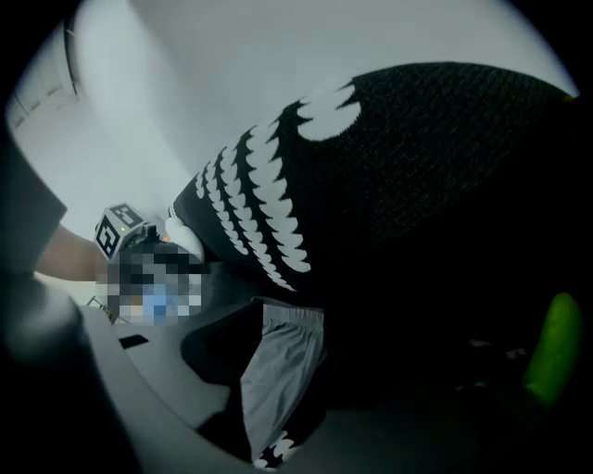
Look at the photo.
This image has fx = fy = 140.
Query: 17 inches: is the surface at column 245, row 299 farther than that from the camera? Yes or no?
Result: no
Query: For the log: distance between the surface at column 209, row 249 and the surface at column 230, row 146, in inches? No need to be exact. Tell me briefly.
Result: 15 inches or so.
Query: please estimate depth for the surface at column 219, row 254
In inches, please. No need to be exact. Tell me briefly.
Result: It's 15 inches away.
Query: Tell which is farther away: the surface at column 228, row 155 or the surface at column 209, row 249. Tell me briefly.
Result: My answer is the surface at column 209, row 249.
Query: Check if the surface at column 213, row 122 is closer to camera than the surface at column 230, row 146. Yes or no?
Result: no
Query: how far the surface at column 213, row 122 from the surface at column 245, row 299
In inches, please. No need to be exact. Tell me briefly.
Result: It's about 15 inches.
